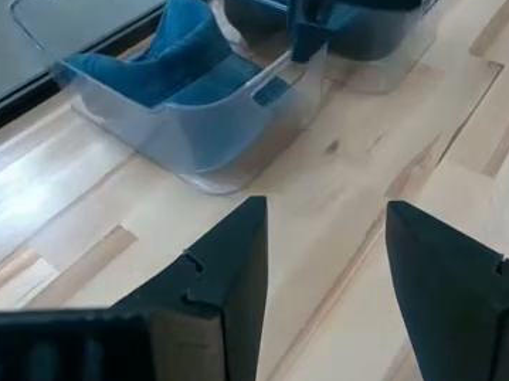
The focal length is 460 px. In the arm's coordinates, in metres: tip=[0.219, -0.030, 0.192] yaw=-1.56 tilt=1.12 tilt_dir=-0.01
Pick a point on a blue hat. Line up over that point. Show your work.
Blue hat: at (173, 57)
Where the gripper would land: below the picture
Gap right in the picture ≈ -0.102 m
Gap up in the picture ≈ 0.254 m
Picture right, in the arm's axes = (cos(yaw), sin(yaw)) = (cos(-1.56), sin(-1.56)) = (0.011, -1.000)
Picture up, in the arm's axes = (-sin(yaw), cos(yaw)) = (1.000, 0.011)
Move = gap right × picture right + gap up × picture up = -0.102 × (0.011, -1.000) + 0.254 × (1.000, 0.011) = (0.253, 0.105) m
Target = tip + move = (0.219, -0.030) + (0.253, 0.105) = (0.472, 0.075) m
Length of the move = √(0.253² + 0.105²) = 0.274 m
Lined up before the move (within 0.02 m)? 0.274 ≥ 0.02, so no
